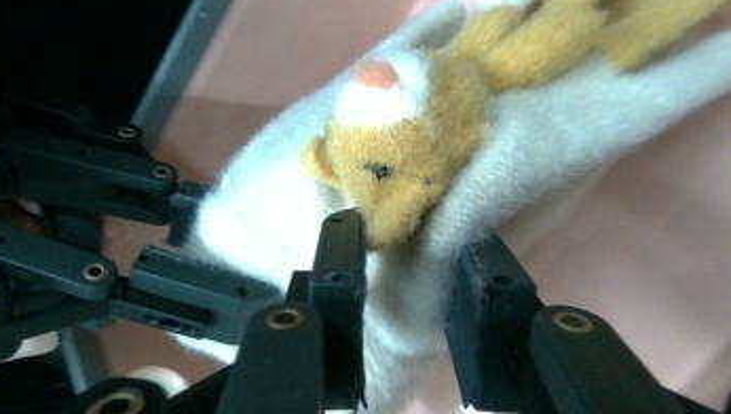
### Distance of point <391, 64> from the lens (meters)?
about 0.090 meters

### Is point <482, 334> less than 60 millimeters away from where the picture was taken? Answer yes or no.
no

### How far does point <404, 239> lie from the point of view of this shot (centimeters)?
about 9.5 centimeters

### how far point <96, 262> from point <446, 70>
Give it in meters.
about 0.098 meters

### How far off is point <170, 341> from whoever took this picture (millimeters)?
about 202 millimeters

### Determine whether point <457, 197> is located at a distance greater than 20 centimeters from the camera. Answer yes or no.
no

